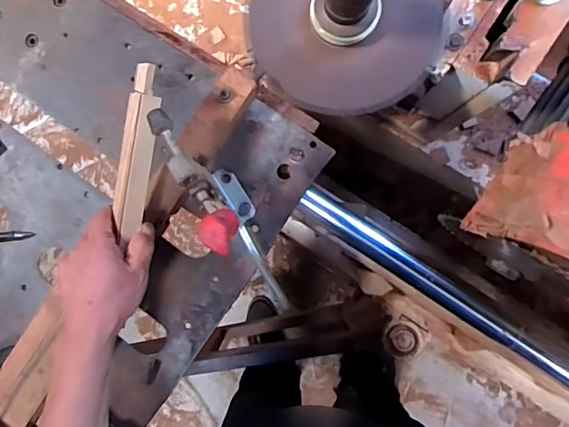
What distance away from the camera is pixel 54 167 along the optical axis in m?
0.56

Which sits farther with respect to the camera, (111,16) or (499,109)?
(499,109)

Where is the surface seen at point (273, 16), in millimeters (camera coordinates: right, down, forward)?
(-15, -245, 559)

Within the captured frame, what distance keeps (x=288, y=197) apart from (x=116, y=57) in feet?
0.92

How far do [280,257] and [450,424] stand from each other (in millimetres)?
614

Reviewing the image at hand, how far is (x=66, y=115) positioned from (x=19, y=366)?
11.77 inches

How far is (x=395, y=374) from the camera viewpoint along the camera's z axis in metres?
1.32

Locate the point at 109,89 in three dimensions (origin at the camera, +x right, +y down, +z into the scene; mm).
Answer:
(-224, -158, 557)

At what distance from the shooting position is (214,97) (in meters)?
0.52

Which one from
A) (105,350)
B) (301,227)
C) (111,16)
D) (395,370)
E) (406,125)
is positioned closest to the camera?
(105,350)

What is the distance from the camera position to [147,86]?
435 millimetres

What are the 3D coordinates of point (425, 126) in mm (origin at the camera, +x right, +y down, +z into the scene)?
(242, -156, 839)

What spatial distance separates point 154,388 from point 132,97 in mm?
333

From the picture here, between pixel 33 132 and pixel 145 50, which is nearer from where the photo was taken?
pixel 145 50

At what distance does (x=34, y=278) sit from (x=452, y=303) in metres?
0.52

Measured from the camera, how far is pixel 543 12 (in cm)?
53.0

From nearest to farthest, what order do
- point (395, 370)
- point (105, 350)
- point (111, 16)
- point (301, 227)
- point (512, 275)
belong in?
point (105, 350)
point (111, 16)
point (512, 275)
point (301, 227)
point (395, 370)

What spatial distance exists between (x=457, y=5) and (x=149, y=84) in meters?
0.38

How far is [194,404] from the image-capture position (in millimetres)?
1308

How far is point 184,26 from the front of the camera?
4.424ft

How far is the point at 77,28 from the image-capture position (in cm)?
55.2

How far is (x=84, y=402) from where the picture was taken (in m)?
0.40

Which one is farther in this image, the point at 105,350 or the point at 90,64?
the point at 90,64
